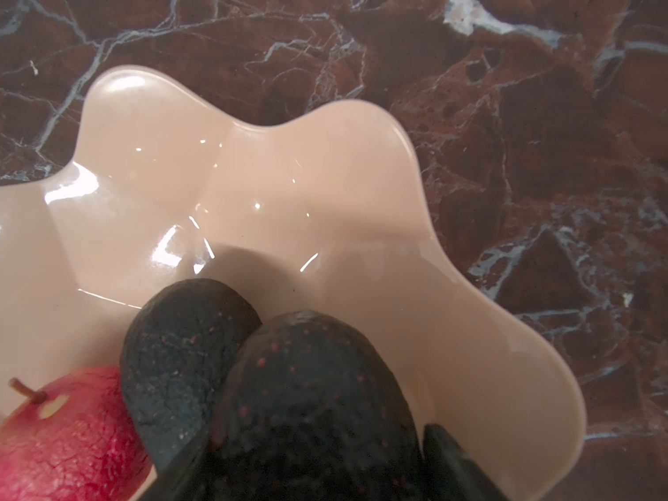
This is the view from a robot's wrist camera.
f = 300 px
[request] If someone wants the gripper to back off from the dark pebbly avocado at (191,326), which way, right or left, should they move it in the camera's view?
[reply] Right.
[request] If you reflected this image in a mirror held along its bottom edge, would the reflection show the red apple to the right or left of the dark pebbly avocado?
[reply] Left.
